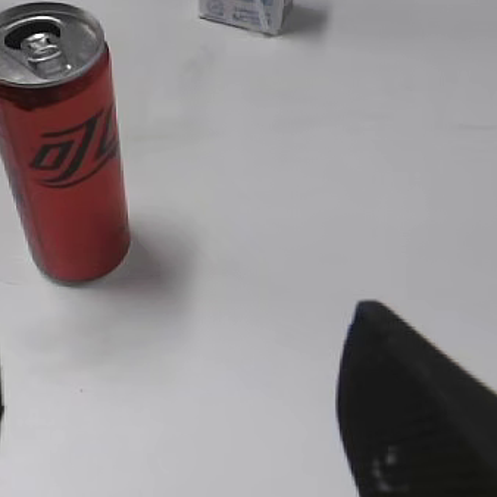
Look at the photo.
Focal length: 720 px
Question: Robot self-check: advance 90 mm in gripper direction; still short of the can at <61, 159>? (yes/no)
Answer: yes

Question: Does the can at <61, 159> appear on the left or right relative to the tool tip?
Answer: left

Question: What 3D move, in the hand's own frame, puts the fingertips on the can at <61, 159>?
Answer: 45 mm to the left / 34 mm down / 195 mm forward

